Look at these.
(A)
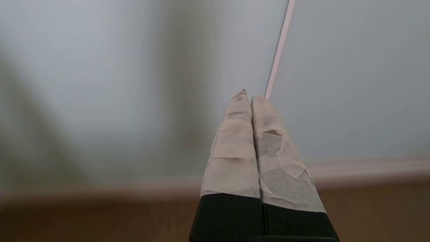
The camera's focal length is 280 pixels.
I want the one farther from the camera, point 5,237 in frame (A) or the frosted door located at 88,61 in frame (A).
point 5,237 in frame (A)

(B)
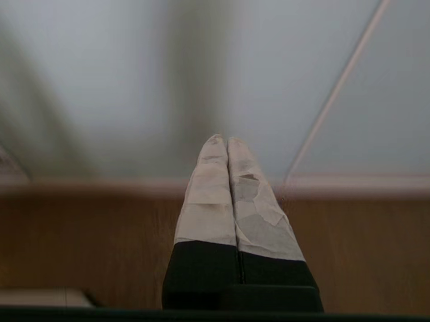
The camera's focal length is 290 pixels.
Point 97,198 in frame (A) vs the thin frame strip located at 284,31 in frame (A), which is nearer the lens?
the thin frame strip located at 284,31 in frame (A)

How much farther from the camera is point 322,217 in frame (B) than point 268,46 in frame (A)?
47.6 cm

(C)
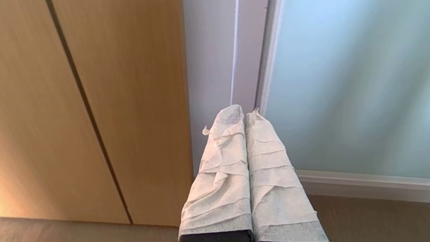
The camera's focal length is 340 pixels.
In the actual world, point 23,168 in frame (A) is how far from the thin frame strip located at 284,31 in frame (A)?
75.8 cm

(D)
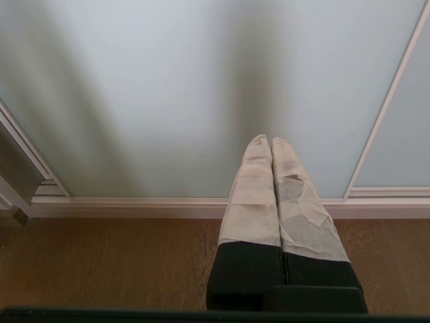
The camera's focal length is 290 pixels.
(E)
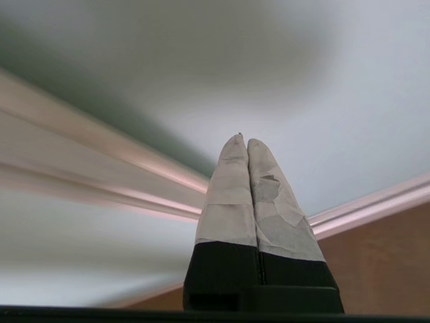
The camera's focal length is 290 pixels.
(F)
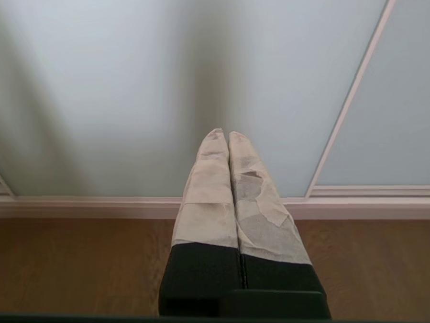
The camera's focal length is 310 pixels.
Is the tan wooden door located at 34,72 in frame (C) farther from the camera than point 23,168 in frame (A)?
no

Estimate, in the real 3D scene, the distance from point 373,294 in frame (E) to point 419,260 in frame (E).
14.1 cm

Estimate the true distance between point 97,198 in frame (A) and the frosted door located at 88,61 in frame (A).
53.1 cm

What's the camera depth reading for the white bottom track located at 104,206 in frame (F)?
85.2 cm

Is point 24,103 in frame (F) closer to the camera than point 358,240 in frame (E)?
yes

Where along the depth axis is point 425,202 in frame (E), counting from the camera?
73.8 cm

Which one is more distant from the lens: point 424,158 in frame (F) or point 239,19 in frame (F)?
point 424,158 in frame (F)

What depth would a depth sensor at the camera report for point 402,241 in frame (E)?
72.7 cm

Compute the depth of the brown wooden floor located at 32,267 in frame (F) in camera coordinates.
77.5 cm

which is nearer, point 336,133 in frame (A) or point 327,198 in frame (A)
point 336,133 in frame (A)

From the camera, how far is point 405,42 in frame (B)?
55.9 cm

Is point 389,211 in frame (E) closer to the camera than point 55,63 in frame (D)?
no

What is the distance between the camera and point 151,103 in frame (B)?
63.8 cm

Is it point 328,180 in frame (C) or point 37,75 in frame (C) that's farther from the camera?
point 328,180 in frame (C)

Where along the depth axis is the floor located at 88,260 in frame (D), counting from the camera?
84.2 cm

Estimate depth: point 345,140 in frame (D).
66.5 cm

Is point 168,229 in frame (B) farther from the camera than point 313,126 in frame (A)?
yes

